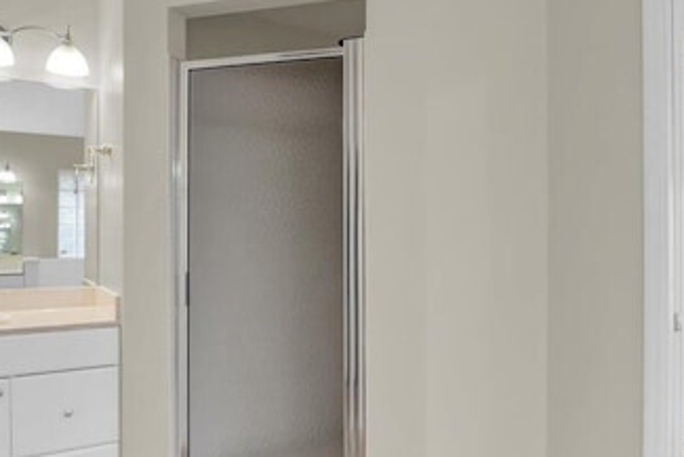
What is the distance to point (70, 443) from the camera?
2150 mm

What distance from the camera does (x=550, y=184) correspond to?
7.38 feet

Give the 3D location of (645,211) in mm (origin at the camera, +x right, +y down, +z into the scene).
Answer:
(1000, -55, 1913)

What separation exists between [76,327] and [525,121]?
1.91 m

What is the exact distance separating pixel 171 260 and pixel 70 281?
2.71 ft

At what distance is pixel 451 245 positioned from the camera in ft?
6.51

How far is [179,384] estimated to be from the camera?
221 cm

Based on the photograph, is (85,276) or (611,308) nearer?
(611,308)

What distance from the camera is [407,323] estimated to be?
1949 millimetres

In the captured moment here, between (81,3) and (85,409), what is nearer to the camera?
(85,409)

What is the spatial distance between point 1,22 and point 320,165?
1.70m

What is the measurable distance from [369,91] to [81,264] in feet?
5.52

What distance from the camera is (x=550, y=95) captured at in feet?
7.39

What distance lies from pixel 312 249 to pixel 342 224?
187 millimetres

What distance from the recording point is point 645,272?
191 cm

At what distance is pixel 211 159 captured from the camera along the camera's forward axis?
88.1 inches

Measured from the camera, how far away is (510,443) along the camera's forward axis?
2.15 metres

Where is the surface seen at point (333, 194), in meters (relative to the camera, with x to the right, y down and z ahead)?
(-0.04, -0.13, 2.15)

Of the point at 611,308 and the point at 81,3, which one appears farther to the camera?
the point at 81,3

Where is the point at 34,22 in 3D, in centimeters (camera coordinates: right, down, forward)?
(-146, -98, 266)

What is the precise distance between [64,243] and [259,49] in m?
1.37
